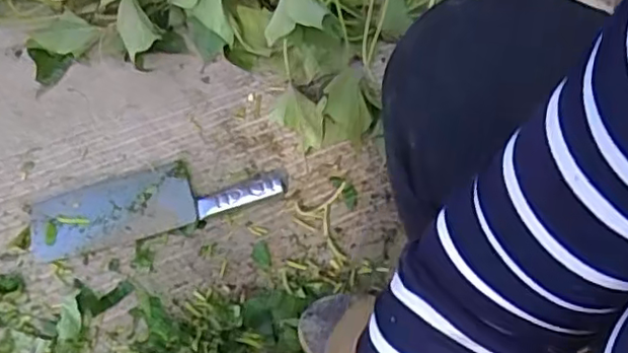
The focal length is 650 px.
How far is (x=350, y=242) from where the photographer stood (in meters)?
0.79

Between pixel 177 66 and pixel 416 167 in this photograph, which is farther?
pixel 177 66

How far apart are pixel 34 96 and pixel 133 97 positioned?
5.06 inches

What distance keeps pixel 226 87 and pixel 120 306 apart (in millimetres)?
328

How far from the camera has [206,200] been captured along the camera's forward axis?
0.79 meters

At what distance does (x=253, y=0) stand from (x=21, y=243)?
18.26 inches

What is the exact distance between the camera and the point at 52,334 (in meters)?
0.71

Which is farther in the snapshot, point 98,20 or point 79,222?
point 98,20

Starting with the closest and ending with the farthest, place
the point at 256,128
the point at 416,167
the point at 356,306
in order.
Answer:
the point at 416,167 → the point at 356,306 → the point at 256,128

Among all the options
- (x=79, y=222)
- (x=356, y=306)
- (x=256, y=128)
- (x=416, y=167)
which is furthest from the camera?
(x=256, y=128)

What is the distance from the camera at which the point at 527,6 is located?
390 millimetres

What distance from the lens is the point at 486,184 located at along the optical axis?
0.30 m

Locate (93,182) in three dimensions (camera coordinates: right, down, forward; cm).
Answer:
(-27.7, 0.7, 81.4)

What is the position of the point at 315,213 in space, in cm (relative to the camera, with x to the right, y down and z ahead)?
(0.2, 4.6, 80.3)

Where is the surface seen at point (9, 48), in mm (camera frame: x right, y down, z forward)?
(-428, -180, 910)

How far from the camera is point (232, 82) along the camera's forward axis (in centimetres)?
89.4

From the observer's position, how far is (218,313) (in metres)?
0.74

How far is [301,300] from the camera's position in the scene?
2.434 feet

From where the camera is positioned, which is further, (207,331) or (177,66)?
(177,66)

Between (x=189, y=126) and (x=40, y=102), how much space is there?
0.20 metres

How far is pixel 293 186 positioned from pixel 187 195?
0.13m

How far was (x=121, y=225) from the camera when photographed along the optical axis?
776mm

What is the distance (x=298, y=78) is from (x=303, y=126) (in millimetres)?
107
